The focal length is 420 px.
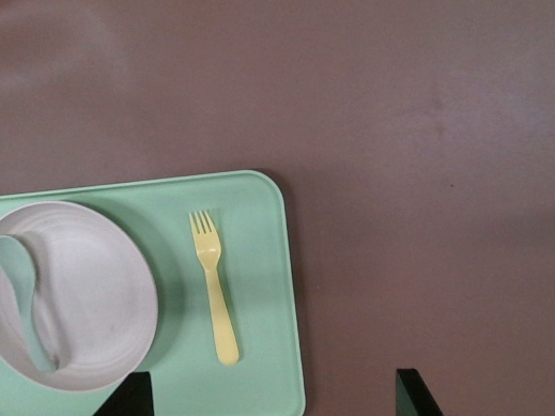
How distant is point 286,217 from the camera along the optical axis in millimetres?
395

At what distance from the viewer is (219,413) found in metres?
0.428

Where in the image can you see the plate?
(96, 287)

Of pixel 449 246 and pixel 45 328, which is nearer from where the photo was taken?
pixel 449 246

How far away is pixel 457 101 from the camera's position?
0.357 metres

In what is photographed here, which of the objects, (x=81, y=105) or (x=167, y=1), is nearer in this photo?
(x=167, y=1)

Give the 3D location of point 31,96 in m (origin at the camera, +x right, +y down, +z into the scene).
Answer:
(-0.241, -0.109, 0.422)

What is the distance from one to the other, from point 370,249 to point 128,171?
0.808 feet

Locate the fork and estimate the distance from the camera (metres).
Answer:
(215,287), 0.410 metres

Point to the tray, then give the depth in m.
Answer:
(267, 287), 0.404 m

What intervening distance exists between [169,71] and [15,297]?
288 millimetres

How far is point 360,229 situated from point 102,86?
28.2 cm

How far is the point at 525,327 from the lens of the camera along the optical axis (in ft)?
1.212

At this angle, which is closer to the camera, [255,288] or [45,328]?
[255,288]

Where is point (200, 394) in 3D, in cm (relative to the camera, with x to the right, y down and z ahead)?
(-8.0, 19.5, 42.9)

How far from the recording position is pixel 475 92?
1.159ft

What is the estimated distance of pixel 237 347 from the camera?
0.416 meters

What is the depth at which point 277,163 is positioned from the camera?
1.280 ft

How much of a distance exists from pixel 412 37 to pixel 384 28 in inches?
1.00

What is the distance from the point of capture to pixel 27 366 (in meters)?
0.444
